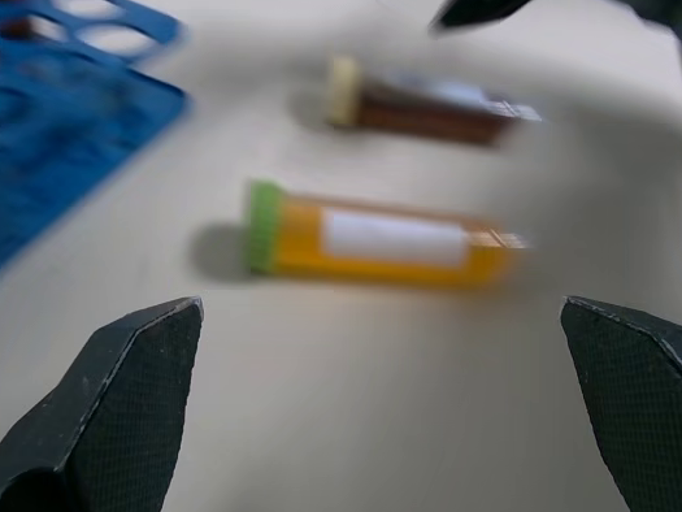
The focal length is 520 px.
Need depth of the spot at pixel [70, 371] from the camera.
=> 2.6 inches
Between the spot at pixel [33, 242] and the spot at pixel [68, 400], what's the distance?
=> 6.3 inches
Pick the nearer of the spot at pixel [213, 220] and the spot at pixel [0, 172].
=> the spot at pixel [0, 172]
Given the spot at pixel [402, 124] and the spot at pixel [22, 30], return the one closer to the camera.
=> the spot at pixel [22, 30]
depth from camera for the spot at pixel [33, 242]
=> 7.6 inches
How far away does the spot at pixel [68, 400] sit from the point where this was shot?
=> 2.4 inches
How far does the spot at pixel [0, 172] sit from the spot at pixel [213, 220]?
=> 3.1 inches
